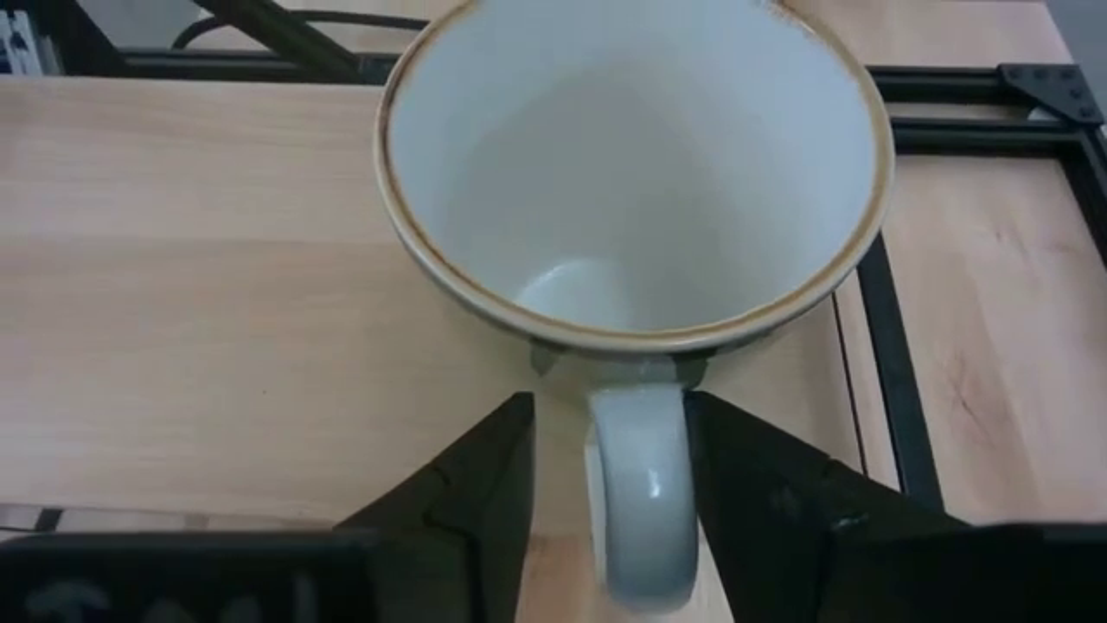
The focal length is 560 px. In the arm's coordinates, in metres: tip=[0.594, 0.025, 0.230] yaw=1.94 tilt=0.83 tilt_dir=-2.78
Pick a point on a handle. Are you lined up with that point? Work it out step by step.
Handle: pixel (651, 547)
Spot straight below the gripper: (610, 409)
Offset right in the picture: about 0.005 m
Offset up in the picture: about -0.024 m
Picture right, in the arm's axes = (cos(yaw), sin(yaw)) = (cos(1.94), sin(1.94)) = (-0.361, 0.933)
Picture up, in the arm's axes = (-sin(yaw), cos(yaw)) = (-0.933, -0.361)
Move = offset right * picture right + offset up * picture up = 0.005 * (-0.361, 0.933) + (-0.024) * (-0.933, -0.361) = (0.021, 0.013) m
New position = tip + move = (0.594, 0.025) + (0.021, 0.013) = (0.615, 0.038) m
Length of the move = sqrt(0.021^2 + 0.013^2) = 0.025 m
Lined up (within 0.02 m)? 0.025 >= 0.02, so no
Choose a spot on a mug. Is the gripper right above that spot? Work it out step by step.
Mug: pixel (635, 144)
Spot straight below the gripper: (610, 409)
Offset right in the picture: about 0.012 m
Offset up in the picture: about 0.084 m
Picture right, in the arm's axes = (cos(yaw), sin(yaw)) = (cos(1.94), sin(1.94)) = (-0.361, 0.933)
Picture up, in the arm's axes = (-sin(yaw), cos(yaw)) = (-0.933, -0.361)
Move = offset right * picture right + offset up * picture up = 0.012 * (-0.361, 0.933) + 0.084 * (-0.933, -0.361) = (-0.083, -0.019) m
New position = tip + move = (0.594, 0.025) + (-0.083, -0.019) = (0.511, 0.006) m
Length of the move = sqrt((-0.083)^2 + (-0.019)^2) = 0.085 m
Lined up (within 0.02 m)? 0.085 >= 0.02, so no
